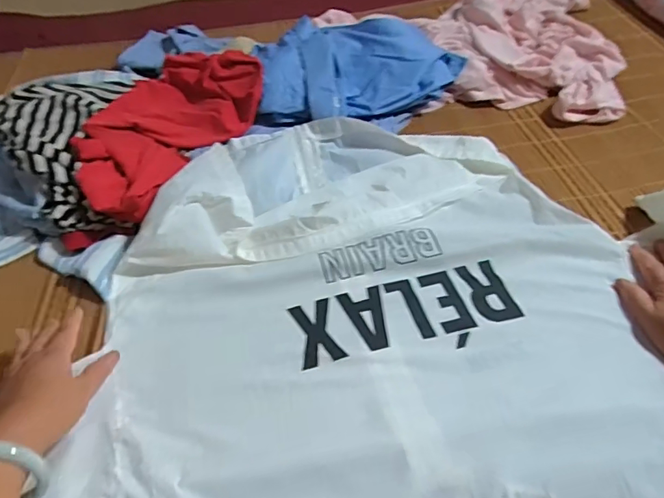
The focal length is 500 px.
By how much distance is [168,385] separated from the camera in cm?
49.8

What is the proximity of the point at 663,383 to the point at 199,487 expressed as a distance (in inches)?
17.13

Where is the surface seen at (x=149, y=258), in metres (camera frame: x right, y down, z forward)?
(-0.214, 0.011, 0.585)

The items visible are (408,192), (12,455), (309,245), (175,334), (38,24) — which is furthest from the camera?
(38,24)

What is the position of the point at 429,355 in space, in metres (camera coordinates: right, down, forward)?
(0.099, 0.108, 0.507)

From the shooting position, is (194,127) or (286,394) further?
(194,127)

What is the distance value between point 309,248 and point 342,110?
0.29 meters

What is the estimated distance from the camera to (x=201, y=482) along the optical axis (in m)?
0.43

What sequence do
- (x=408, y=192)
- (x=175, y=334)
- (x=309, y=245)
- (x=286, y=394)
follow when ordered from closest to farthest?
1. (x=286, y=394)
2. (x=175, y=334)
3. (x=309, y=245)
4. (x=408, y=192)

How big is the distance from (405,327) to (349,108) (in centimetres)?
41.0

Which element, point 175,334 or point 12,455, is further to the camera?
point 175,334

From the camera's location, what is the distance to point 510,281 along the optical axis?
572 millimetres

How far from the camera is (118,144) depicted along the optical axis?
0.70m

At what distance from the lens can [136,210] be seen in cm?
62.4

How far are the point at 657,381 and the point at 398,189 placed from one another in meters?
0.36

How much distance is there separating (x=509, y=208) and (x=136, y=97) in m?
0.58

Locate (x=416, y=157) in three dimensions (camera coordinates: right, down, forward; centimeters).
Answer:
(12.1, -13.2, 71.7)

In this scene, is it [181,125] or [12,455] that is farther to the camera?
[181,125]

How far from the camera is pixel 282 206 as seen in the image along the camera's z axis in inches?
26.28

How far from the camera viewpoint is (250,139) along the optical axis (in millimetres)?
732

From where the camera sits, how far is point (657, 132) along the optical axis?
771 millimetres

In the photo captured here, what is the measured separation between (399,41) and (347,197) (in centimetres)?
34.7

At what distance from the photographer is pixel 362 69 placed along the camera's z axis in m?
0.82
